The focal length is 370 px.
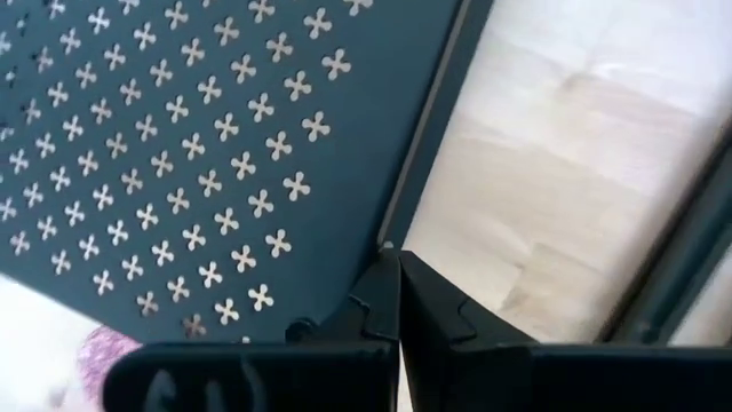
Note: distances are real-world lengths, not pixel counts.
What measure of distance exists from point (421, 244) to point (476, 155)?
0.202 feet

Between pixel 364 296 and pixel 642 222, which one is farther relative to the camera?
pixel 642 222

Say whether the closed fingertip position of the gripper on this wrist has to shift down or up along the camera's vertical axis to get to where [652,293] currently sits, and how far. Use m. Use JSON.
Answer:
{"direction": "down", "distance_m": 0.027}

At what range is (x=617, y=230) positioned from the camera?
20.2 centimetres

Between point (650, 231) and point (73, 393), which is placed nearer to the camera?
point (650, 231)

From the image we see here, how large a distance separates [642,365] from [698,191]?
8.32 inches

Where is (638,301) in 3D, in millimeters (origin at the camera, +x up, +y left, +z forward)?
(-51, -143, 192)

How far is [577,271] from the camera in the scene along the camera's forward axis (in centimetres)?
20.7

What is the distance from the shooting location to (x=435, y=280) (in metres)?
0.08

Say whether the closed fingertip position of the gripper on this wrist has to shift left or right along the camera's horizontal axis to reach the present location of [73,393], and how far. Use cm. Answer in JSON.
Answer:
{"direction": "left", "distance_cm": 23.7}

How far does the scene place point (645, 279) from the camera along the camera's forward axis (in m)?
0.19

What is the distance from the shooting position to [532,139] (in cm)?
20.8

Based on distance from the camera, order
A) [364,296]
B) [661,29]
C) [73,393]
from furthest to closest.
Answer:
[73,393]
[661,29]
[364,296]

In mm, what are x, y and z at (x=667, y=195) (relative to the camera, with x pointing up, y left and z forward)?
(5, -162, 196)

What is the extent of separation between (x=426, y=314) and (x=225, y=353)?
0.150 feet

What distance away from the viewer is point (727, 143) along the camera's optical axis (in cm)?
18.4

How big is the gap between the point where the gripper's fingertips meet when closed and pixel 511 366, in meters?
0.07

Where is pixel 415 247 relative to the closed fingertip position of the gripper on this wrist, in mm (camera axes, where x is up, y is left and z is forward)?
(-8, -21, 117)

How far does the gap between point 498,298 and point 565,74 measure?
5.15 inches

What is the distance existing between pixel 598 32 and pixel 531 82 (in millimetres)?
42

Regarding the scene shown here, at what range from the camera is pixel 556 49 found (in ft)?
0.66

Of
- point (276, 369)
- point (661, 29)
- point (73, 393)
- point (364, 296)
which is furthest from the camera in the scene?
point (73, 393)

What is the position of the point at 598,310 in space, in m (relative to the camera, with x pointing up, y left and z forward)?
(-0.060, -0.131, 0.206)

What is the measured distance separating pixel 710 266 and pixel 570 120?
0.321 feet

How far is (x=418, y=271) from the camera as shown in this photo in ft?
0.29

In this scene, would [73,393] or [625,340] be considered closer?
[625,340]

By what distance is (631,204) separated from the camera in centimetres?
20.0
